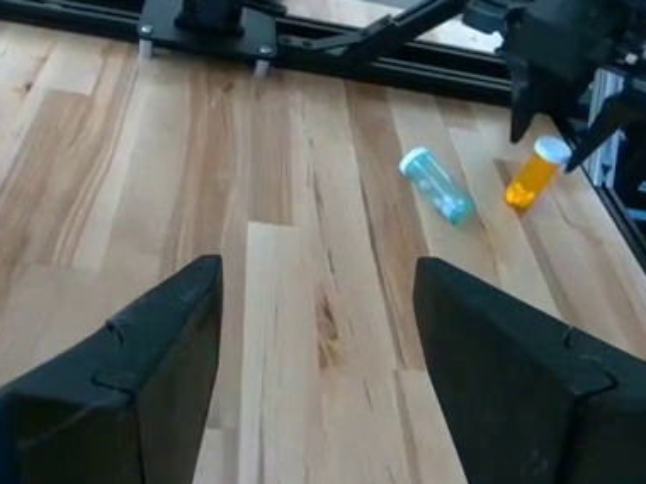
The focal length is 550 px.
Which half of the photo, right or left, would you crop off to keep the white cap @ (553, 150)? left
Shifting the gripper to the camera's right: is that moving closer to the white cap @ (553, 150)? yes
